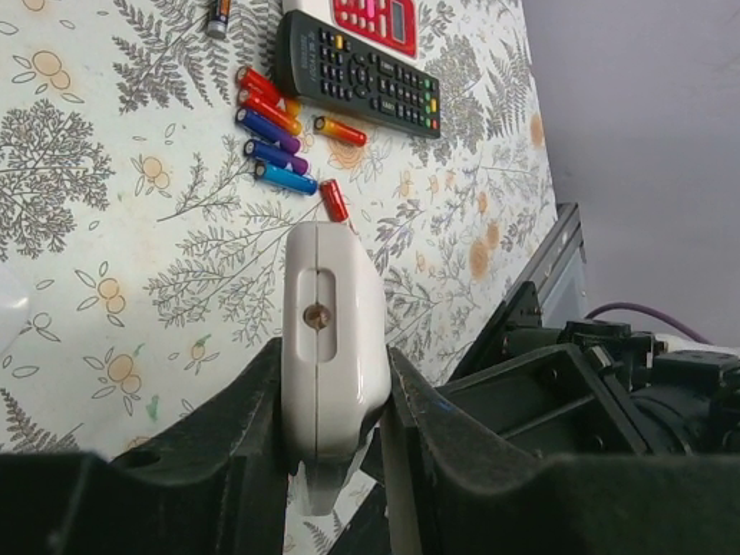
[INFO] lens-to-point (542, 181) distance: 688 millimeters
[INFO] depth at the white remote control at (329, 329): 105 millimeters
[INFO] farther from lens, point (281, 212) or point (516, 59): point (516, 59)
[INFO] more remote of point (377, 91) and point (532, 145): point (532, 145)
